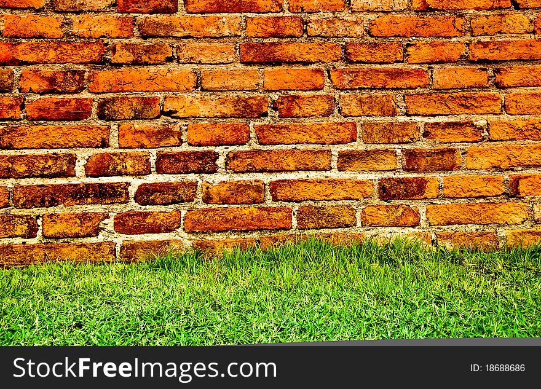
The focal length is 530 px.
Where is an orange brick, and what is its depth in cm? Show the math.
Location: (238, 219)
Edges: (184, 221), (291, 217)
Span in the image = √((291 − 184)² + (221 − 217)²) = 107 px
True span ≈ 21.8 cm
Distance from the camera = focal length × true span ÷ span in the image = 530 × 21.8 ÷ 107 = 108.0 cm
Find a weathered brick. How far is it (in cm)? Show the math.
Location: (69, 195)
Edges: (13, 196), (127, 192)
Span in the image = √((127 − 13)² + (196 − 192)²) = 114 px
True span ≈ 22.7 cm
Distance from the camera = focal length × true span ÷ span in the image = 530 × 22.7 ÷ 114 = 105.5 cm
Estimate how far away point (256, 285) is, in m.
0.956
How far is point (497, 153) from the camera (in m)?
1.086
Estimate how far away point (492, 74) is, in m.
1.082
